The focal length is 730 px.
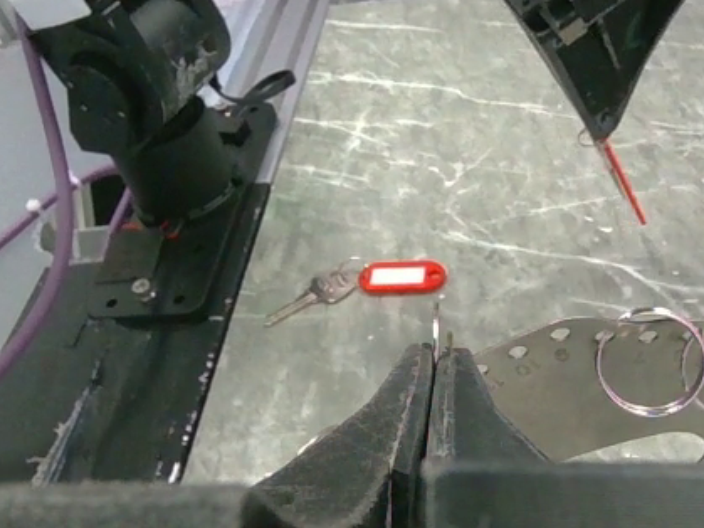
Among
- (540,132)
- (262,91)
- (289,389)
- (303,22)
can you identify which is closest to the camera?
(289,389)

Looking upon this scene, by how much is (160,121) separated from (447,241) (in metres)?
0.17

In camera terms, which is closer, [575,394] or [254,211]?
[575,394]

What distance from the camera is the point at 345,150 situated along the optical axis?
50.7 centimetres

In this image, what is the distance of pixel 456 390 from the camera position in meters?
0.11

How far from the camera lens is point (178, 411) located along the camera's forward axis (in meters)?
0.38

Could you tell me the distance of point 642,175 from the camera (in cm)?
42.3

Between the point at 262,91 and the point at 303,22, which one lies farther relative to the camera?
the point at 303,22

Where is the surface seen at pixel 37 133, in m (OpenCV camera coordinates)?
(-0.235, -0.099, 0.600)

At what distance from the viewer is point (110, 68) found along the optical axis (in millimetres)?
384

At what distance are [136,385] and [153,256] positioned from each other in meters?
0.09

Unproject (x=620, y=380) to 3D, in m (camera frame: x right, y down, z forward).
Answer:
(0.128, 0.056, 0.331)

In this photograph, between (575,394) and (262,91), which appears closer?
(575,394)

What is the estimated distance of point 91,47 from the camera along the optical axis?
1.249 ft

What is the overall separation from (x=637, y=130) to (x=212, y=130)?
0.878 ft

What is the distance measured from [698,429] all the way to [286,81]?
1.214 ft

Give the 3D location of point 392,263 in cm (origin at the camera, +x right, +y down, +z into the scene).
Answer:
(2.4, 0.0, 41.7)

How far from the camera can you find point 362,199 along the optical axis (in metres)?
0.47

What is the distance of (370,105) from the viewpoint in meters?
0.54

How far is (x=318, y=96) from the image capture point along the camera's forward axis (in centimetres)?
56.3

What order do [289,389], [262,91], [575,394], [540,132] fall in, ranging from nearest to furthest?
[575,394], [289,389], [540,132], [262,91]

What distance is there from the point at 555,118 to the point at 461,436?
0.42 metres

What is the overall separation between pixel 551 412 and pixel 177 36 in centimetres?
26.9
